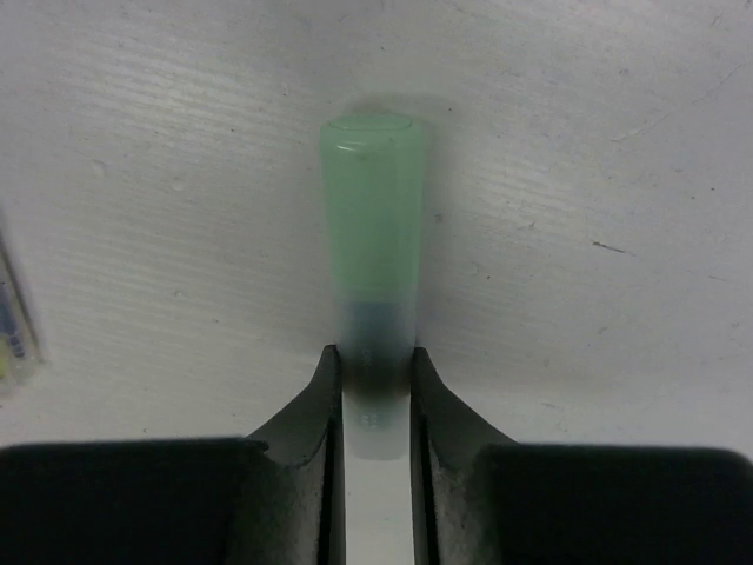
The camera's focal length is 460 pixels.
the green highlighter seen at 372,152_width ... 2.3 cm
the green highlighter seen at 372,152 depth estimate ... 10.3 cm
